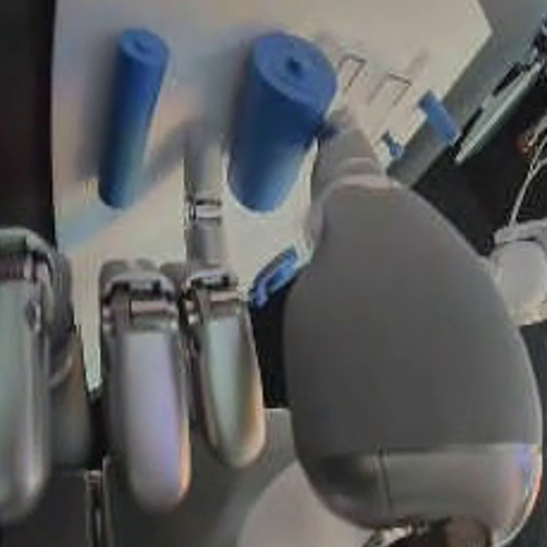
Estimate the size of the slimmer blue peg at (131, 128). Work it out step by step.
Physical size ≈ 4.8 cm
Edges: (121, 210), (144, 32)
Size in the image = √((144 − 121)² + (210 − 32)²) = 179 px
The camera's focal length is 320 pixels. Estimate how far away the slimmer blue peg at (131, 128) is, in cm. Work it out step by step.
Depth = focal length × physical size ÷ size in the image = 320 × 4.8 ÷ 179 = 8.6 cm
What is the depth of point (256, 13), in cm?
10.2
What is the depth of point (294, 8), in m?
0.111
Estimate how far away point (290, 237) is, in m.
0.337
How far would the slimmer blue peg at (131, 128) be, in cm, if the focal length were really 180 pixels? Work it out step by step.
Depth = focal length × physical size ÷ size in the image = 180 × 4.8 ÷ 179 = 4.8 cm
